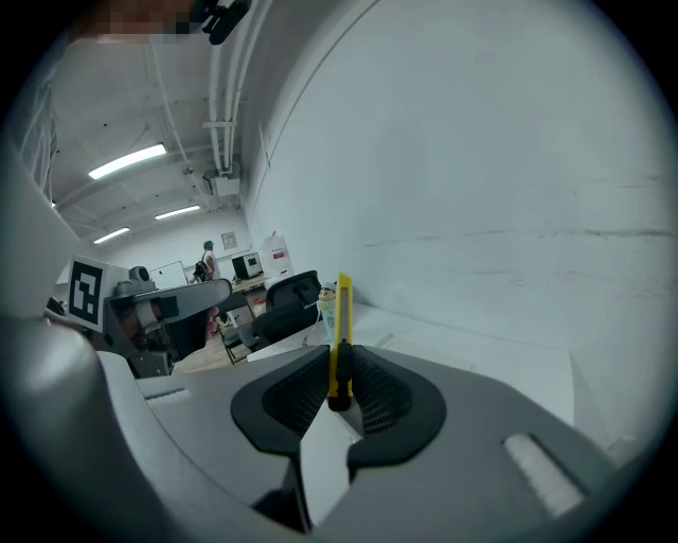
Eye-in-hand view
What's the camera's distance to the spot at pixel (442, 182) (mm)? A rough figure will do. Number only.
378
Which is nearer to the camera, would you say: the spot at pixel (210, 234) or the spot at pixel (293, 304)?
spot at pixel (293, 304)
How much distance separates the camera from the spot at pixel (459, 285) (mm)? A rough figure will do. Number only.
421
What depth does the camera see the spot at pixel (475, 204) at (mm)? A rough figure will do. Number only.
326
Which one's nearer, the spot at pixel (473, 206) or the spot at pixel (197, 200)?
spot at pixel (473, 206)
I need the actual distance from the spot at pixel (197, 200) to the spot at pixel (473, 206), not the on-screen one. Answer in mm. A rough figure will do. Number only.
5772
So how far is the spot at pixel (459, 285) from the spot at pixel (475, 204) (mm)? A rough figure will do. Number only.
240
